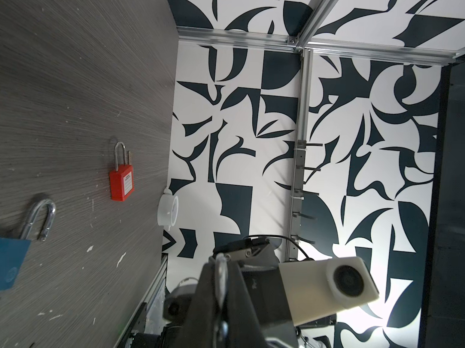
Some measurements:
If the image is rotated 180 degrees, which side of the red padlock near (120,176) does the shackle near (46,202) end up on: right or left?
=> right
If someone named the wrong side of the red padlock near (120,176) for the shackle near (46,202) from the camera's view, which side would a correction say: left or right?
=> left
